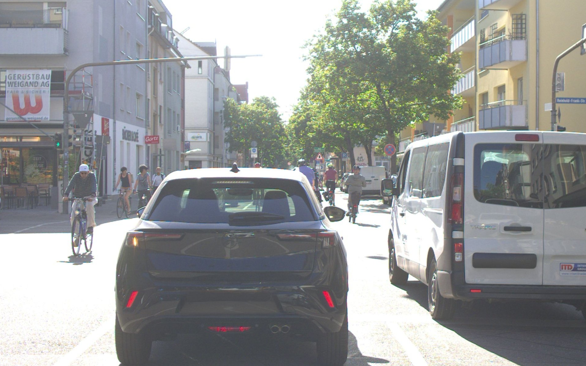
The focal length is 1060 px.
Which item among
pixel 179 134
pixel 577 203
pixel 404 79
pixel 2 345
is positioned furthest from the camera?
pixel 179 134

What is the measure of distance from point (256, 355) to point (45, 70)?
119 feet

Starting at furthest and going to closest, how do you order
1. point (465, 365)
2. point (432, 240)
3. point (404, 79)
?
point (404, 79) → point (432, 240) → point (465, 365)

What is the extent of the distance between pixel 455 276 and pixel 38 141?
3437 centimetres

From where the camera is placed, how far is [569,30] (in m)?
44.8

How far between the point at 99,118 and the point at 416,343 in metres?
29.8

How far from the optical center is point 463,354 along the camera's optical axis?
884 cm

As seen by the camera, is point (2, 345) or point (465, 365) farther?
point (2, 345)

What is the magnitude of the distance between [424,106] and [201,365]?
5016cm

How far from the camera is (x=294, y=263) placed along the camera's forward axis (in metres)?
7.61

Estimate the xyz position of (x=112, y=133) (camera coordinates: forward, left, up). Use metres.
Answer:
(46.60, 7.96, 2.19)

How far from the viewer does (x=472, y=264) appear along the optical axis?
393 inches

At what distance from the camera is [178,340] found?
7483 mm

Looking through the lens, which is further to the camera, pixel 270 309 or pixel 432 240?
pixel 432 240

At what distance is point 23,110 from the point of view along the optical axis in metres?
42.4

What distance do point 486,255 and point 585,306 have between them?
1.20 metres

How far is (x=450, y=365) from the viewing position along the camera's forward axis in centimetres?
837

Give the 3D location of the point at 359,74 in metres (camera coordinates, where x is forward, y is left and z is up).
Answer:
(52.95, -3.32, 5.44)

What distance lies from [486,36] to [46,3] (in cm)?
2435

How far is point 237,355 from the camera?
8206mm

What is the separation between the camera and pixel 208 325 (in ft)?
24.5

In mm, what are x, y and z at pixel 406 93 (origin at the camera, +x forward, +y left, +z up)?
(50921, -5467, 4278)
